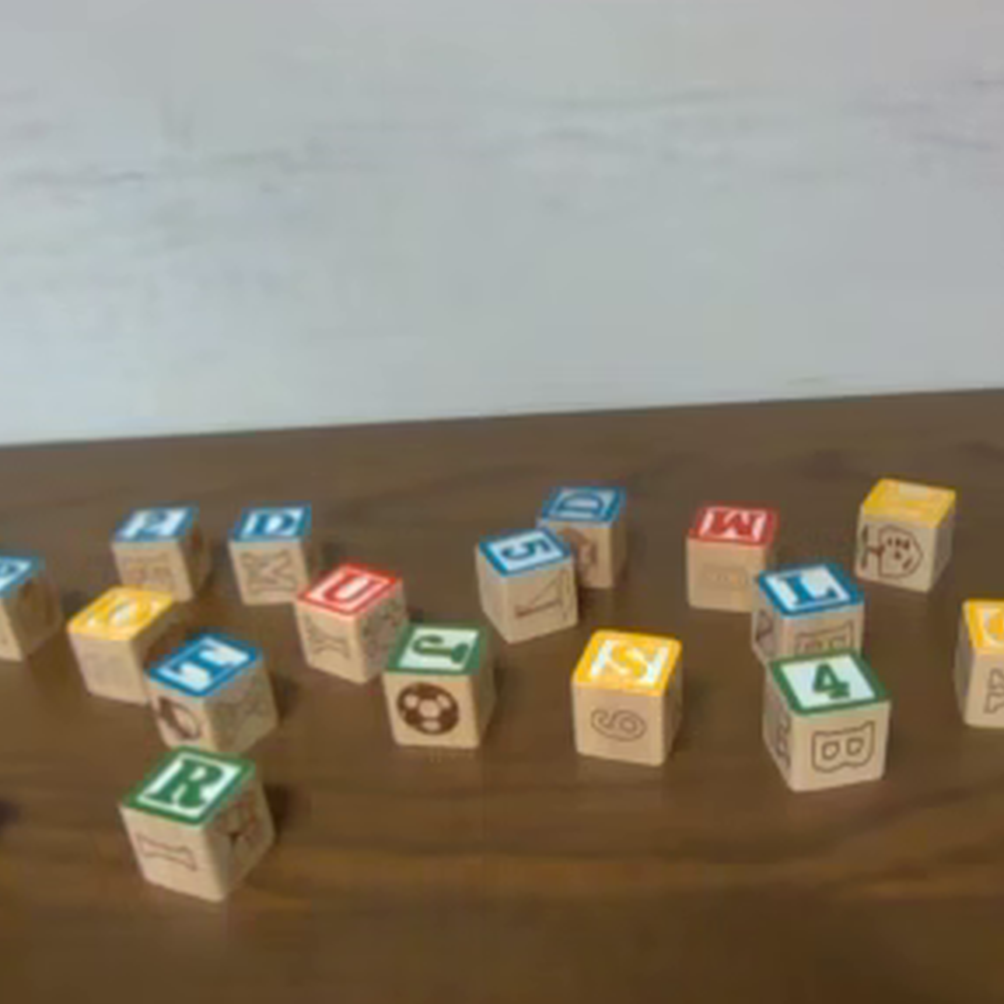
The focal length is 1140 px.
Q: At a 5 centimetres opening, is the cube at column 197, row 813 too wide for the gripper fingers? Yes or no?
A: no
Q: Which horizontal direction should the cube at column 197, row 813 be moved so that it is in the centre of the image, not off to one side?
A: right
